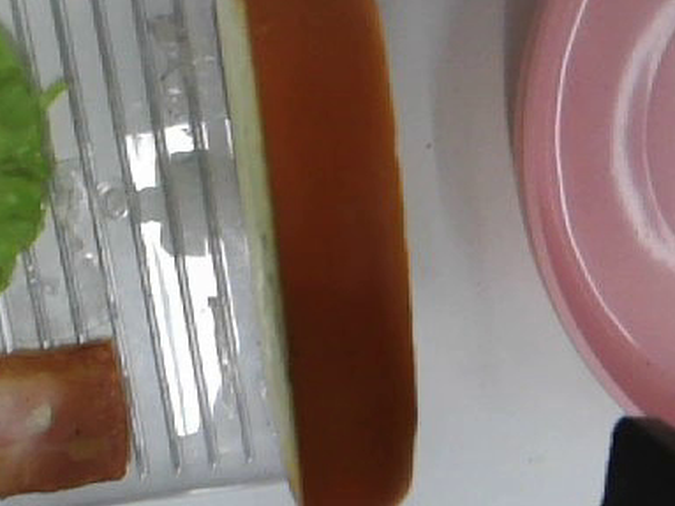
distance from camera to the spot at (x=432, y=342)? I need it in centimetres. -> 26.4 cm
distance from camera to the spot at (x=471, y=482)? I need it in centimetres. -> 27.3 cm
distance from camera to the spot at (x=526, y=64)? I need it in centimetres. -> 23.5 cm
distance from camera to the spot at (x=538, y=441)? I need it in centimetres. -> 27.2 cm
distance from camera to the spot at (x=483, y=50)? I need it in centimetres. -> 24.9 cm
distance from camera to the spot at (x=425, y=291)? I need it in centimetres. -> 26.1 cm
I'd like the distance from the camera to the spot at (x=416, y=41). I need it in centimetres. -> 24.8 cm
How far is the spot at (x=483, y=50) from the spot at (x=538, y=441)? I need it in centimetres. -> 11.9 cm
